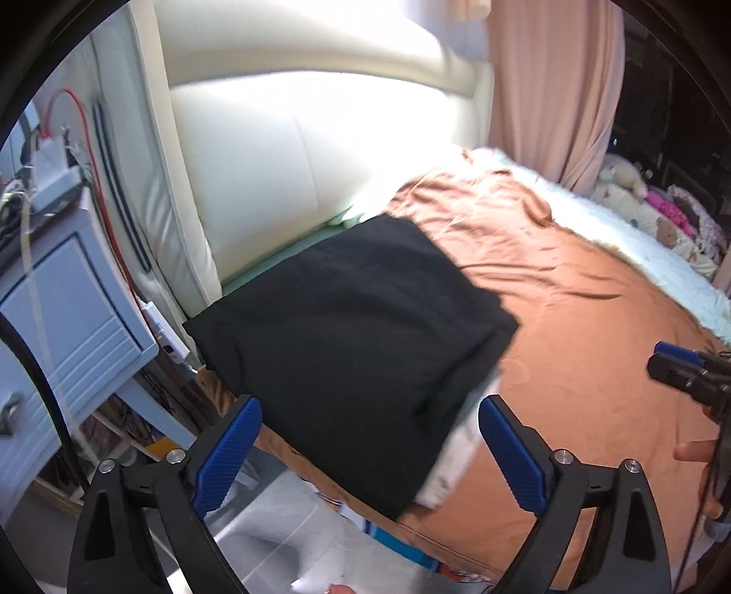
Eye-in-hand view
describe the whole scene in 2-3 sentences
A black cloth lies on a bed with an orange-brown sheet and a cream padded headboard, and two black gripper jaws with blue pads reach in from the bottom. A light blue-grey nightstand with a power strip and cables is on the left. Pinkish curtains hang at the back, and part of another gripper and some fingers show at the right edge.
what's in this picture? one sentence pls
A wrist-camera view of a bed with an orange-brown sheet and a piece of black fabric laid out on it, with gripper jaws in the foreground.
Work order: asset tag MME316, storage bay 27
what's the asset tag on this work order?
MME316
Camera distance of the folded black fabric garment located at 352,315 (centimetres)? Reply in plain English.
That's 29.0 cm.
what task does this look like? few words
Folding black fabric, apparently
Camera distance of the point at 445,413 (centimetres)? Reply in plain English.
I'd say 22.4 cm.
